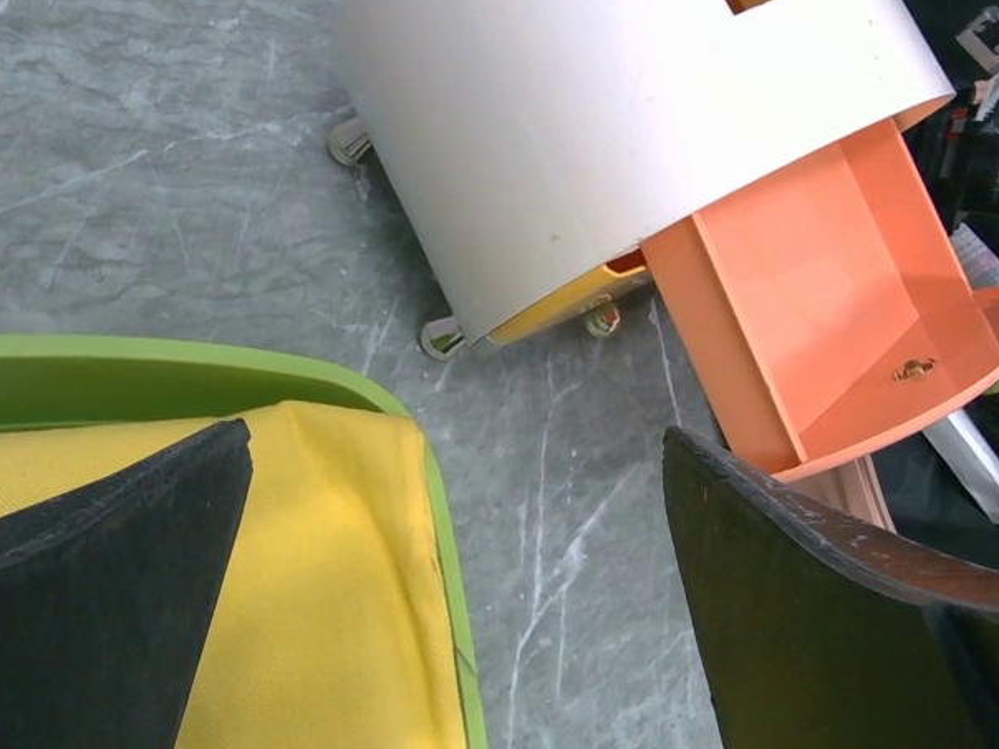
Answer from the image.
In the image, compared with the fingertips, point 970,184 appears higher.
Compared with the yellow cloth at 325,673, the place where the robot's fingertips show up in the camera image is higher.
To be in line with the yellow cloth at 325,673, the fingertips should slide 5 cm left.
